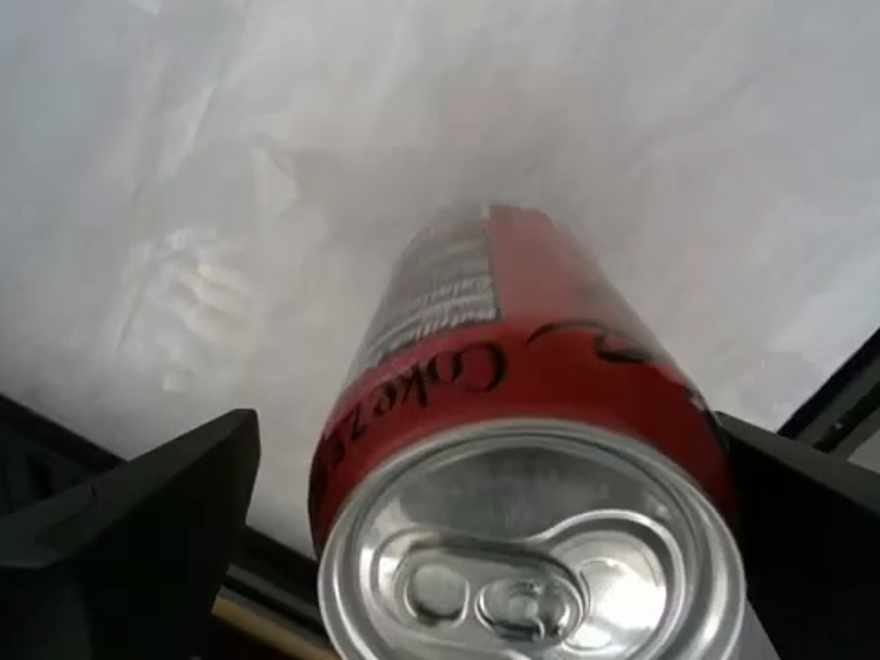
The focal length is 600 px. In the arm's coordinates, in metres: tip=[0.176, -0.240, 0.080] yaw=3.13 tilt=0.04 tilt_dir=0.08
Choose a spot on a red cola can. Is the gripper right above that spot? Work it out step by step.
Red cola can: at (521, 461)
Where the gripper would land: (452, 439)
Error right in the picture ≈ 0.006 m
Error up in the picture ≈ 0.018 m (measured in the arm's xy plane; from this camera angle, the point appears below the landing spot)
Picture right, in the arm's axes = (cos(yaw), sin(yaw)) = (cos(3.13), sin(3.13)) = (-1.000, 0.012)
Picture up, in the arm's axes = (-sin(yaw), cos(yaw)) = (-0.012, -1.000)
Move = error right × picture right + error up × picture up = 0.006 × (-1.000, 0.012) + 0.018 × (-0.012, -1.000) = (-0.006, -0.018) m
New position = tip + move = (0.176, -0.240) + (-0.006, -0.018) = (0.170, -0.258) m
Distance to move = √((-0.006)² + (-0.018)²) = 0.019 m
Lined up (within 0.02 m)? 0.019 < 0.02, so yes
